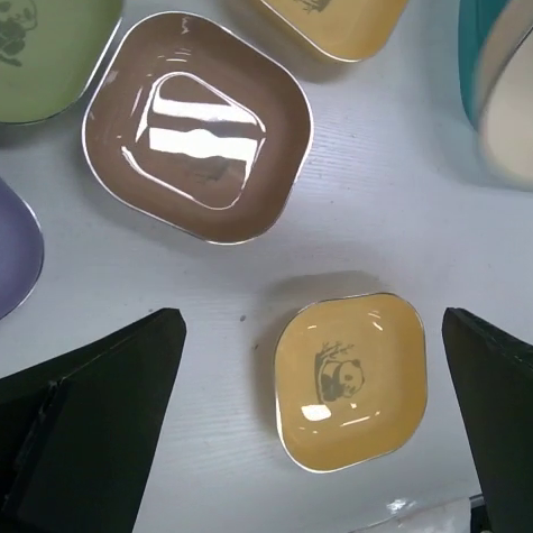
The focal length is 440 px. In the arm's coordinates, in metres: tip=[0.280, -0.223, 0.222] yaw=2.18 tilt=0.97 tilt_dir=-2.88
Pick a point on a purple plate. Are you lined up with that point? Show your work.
Purple plate: at (5, 240)
Where the gripper would land, going straight down: (201, 291)
Gap right in the picture ≈ -0.125 m
Gap up in the picture ≈ 0.036 m
Picture right, in the arm's axes = (cos(yaw), sin(yaw)) = (cos(2.18), sin(2.18)) = (-0.572, 0.820)
Picture up, in the arm's axes = (-sin(yaw), cos(yaw)) = (-0.820, -0.572)
Move = gap right · picture right + gap up · picture up = -0.125 · (-0.572, 0.820) + 0.036 · (-0.820, -0.572) = (0.042, -0.123) m
Goal = tip + move = (0.280, -0.223) + (0.042, -0.123) = (0.322, -0.346) m
Length of the move = √(0.042² + (-0.123)²) = 0.130 m
Lined up (within 0.02 m)? 0.130 ≥ 0.02, so no
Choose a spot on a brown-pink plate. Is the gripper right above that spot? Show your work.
Brown-pink plate: at (196, 135)
Where the gripper would land, going straight down: (201, 291)
Gap right in the picture ≈ -0.005 m
Gap up in the picture ≈ 0.119 m
Picture right, in the arm's axes = (cos(yaw), sin(yaw)) = (cos(2.18), sin(2.18)) = (-0.572, 0.820)
Picture up, in the arm's axes = (-sin(yaw), cos(yaw)) = (-0.820, -0.572)
Move = gap right · picture right + gap up · picture up = -0.005 · (-0.572, 0.820) + 0.119 · (-0.820, -0.572) = (-0.095, -0.072) m
Goal = tip + move = (0.280, -0.223) + (-0.095, -0.072) = (0.185, -0.295) m
Length of the move = √((-0.095)² + (-0.072)²) = 0.119 m
Lined up (within 0.02 m)? 0.119 ≥ 0.02, so no
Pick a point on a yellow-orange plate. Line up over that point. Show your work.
Yellow-orange plate: at (351, 378)
Where the gripper would land, going straight down: (201, 291)
Gap right in the picture ≈ 0.133 m
Gap up in the picture ≈ -0.083 m
Picture right, in the arm's axes = (cos(yaw), sin(yaw)) = (cos(2.18), sin(2.18)) = (-0.572, 0.820)
Picture up, in the arm's axes = (-sin(yaw), cos(yaw)) = (-0.820, -0.572)
Move = gap right · picture right + gap up · picture up = 0.133 · (-0.572, 0.820) + (-0.083) · (-0.820, -0.572) = (-0.008, 0.157) m
Goal = tip + move = (0.280, -0.223) + (-0.008, 0.157) = (0.272, -0.066) m
Length of the move = √((-0.008)² + 0.157²) = 0.157 m
Already lined up (within 0.02 m)? 0.157 ≥ 0.02, so no
